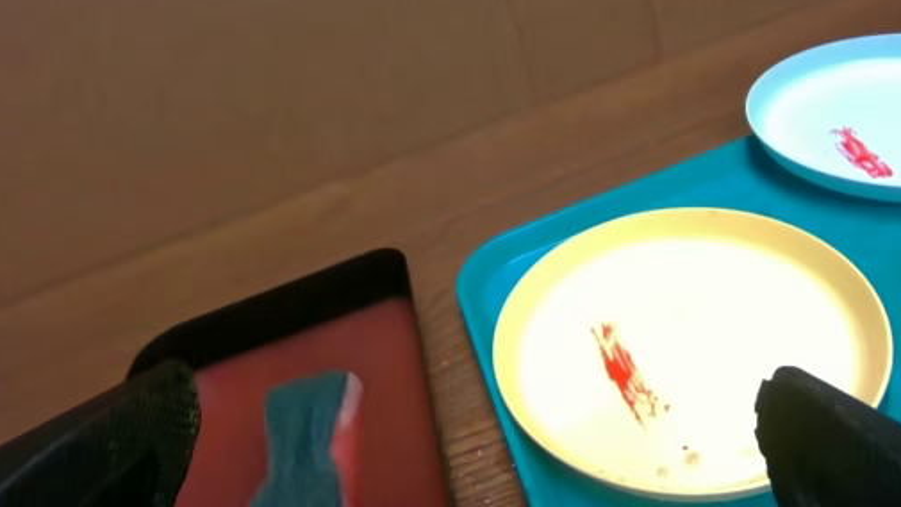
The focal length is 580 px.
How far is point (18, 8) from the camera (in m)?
0.510
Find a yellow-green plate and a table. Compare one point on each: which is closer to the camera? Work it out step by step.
Yellow-green plate: at (693, 336), depth ≈ 30.0 cm
Table: at (443, 186), depth ≈ 54.0 cm
Depths: 30.0 < 54.0
Closer to the camera: yellow-green plate
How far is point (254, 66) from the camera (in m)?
0.568
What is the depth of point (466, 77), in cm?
61.2
